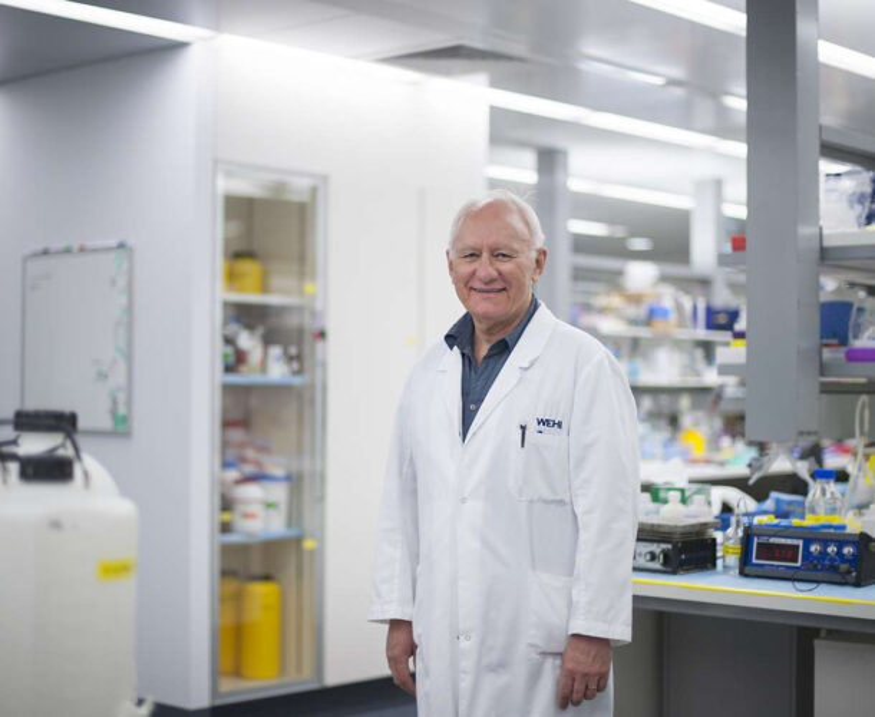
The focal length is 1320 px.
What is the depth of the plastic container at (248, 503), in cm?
575.0
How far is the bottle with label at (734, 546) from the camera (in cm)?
403.9
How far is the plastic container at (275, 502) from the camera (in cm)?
590.2
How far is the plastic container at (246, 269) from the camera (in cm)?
582.8
